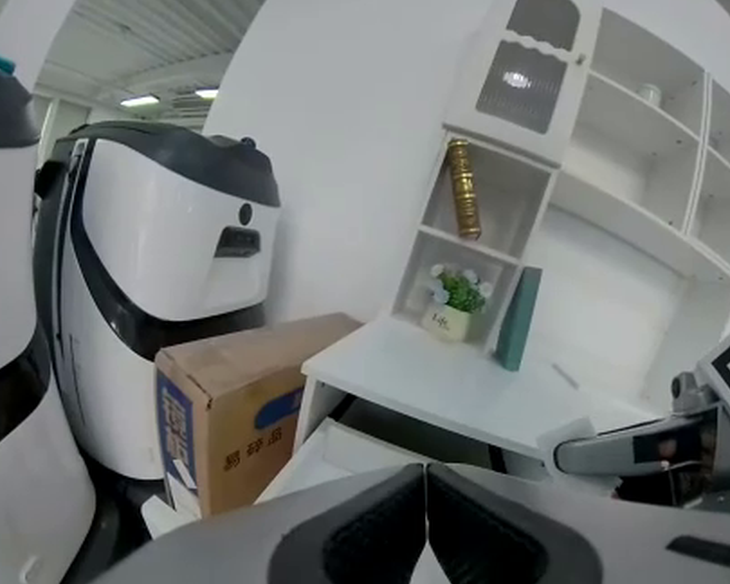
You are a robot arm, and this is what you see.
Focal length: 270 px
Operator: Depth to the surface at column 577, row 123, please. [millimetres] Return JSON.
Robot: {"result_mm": 678}
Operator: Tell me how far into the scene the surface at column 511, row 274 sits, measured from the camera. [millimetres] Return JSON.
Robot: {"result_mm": 588}
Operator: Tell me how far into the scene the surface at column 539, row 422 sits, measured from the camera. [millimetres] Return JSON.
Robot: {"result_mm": 333}
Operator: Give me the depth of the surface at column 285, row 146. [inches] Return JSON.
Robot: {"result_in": 40.2}
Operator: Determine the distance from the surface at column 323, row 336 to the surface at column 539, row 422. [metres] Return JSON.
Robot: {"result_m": 0.529}
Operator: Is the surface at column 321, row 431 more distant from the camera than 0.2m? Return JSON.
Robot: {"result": true}
